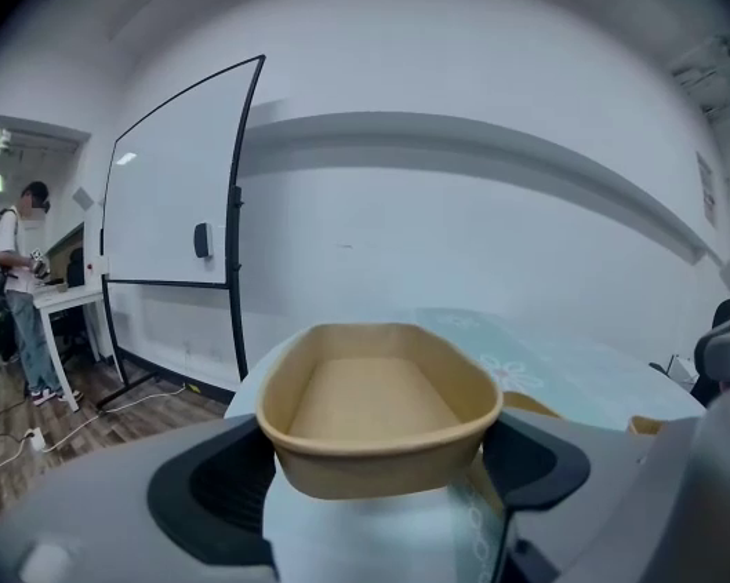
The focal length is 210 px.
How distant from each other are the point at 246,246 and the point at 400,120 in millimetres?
894

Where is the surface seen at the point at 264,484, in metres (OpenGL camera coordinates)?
(-0.042, -0.076, -0.059)

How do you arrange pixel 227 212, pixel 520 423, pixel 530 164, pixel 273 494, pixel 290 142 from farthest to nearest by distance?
pixel 290 142 → pixel 530 164 → pixel 227 212 → pixel 273 494 → pixel 520 423

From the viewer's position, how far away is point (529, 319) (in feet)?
2.624

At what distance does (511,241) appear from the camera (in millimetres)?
781

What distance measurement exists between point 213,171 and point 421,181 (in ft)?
2.612

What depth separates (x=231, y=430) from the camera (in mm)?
55

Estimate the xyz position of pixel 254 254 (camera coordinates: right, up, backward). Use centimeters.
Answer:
(-54.7, 19.1, -98.0)

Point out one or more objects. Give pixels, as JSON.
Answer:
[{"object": "person", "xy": [24, 281]}, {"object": "whiteboard stand", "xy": [173, 183]}]

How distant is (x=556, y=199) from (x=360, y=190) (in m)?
0.906

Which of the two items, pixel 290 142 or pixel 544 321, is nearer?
pixel 544 321

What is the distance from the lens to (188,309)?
3.611 feet

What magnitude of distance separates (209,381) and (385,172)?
5.291 ft

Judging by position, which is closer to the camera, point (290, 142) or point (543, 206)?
point (543, 206)

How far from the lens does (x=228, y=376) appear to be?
1119 millimetres

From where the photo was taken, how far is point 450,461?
0.055 m

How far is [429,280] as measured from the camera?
86.3 cm

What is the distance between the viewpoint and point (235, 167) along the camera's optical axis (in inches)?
23.66
